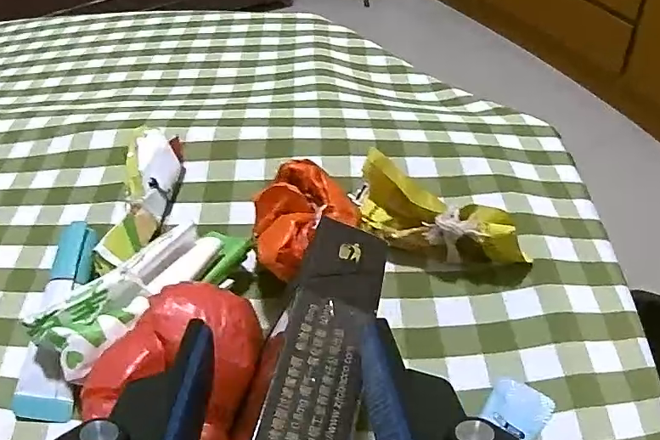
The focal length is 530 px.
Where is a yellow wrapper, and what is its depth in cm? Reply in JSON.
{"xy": [413, 219], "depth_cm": 18.6}
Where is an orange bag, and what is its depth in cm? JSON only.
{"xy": [290, 207], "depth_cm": 17.4}
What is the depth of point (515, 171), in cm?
22.4
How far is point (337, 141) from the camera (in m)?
0.240
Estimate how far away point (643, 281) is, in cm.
81.2
